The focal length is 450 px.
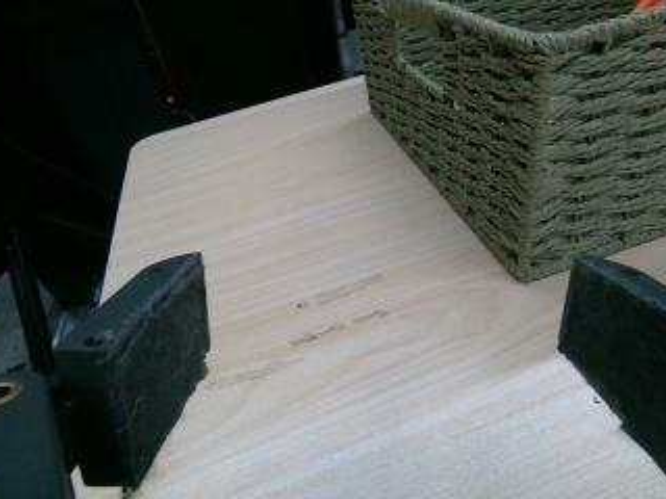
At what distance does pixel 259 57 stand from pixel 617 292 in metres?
1.347

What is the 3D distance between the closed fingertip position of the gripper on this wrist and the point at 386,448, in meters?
0.105

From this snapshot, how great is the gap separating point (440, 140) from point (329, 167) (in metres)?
0.109

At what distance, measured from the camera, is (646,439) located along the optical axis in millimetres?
77

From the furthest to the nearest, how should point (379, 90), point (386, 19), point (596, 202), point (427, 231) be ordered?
point (379, 90) > point (386, 19) > point (427, 231) > point (596, 202)

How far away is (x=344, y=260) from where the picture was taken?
279mm

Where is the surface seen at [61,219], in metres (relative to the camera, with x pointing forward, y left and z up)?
(1.034, 0.618, 0.069)

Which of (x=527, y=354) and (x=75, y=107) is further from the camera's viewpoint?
(x=75, y=107)

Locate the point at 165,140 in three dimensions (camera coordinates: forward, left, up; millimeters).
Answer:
(471, 174, 114)

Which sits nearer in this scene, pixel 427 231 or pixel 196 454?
pixel 196 454

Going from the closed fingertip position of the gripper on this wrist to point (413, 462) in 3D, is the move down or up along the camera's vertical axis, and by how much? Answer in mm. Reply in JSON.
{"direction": "down", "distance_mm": 79}

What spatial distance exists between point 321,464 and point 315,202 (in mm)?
192

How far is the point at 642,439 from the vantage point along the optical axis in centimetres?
7.8

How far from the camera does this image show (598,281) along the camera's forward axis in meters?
0.086

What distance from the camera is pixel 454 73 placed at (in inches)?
9.31

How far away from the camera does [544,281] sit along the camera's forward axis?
23.5 centimetres

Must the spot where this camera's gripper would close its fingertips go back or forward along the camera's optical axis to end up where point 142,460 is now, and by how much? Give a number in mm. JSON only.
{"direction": "back", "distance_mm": 40}

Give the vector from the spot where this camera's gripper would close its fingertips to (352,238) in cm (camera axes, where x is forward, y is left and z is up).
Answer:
(18.2, 0.0, 1.4)

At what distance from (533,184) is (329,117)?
274mm

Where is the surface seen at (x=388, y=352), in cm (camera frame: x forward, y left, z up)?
(22.1, -2.7, -5.1)

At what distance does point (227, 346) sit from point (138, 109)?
41.75 inches

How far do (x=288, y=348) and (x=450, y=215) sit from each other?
0.449ft

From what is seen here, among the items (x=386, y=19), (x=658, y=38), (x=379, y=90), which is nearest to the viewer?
(x=658, y=38)

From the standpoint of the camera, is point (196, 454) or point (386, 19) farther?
point (386, 19)

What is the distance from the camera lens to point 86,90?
1.074 m

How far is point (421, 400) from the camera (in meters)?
0.198

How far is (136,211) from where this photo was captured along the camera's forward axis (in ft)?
1.224
